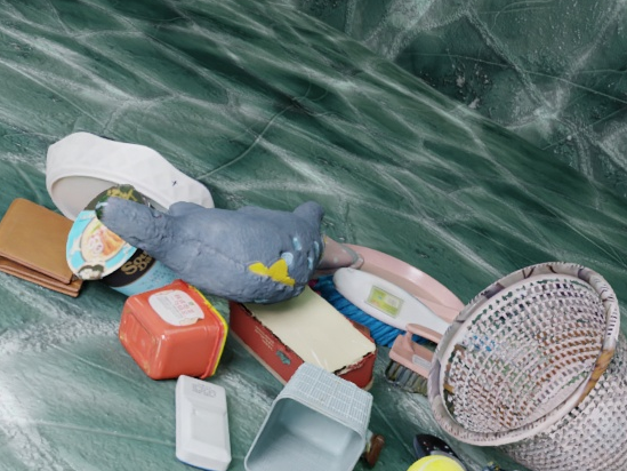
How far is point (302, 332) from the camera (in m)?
1.093
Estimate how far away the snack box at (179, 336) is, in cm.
103.7
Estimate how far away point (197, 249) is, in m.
1.018
